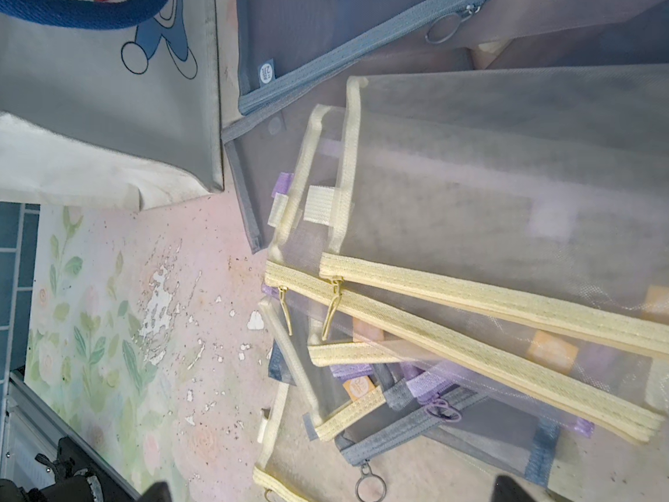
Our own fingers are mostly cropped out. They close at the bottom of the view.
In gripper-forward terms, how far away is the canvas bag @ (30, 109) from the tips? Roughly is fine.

Something like 9 inches.

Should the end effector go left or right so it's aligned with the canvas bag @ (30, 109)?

The answer is left.

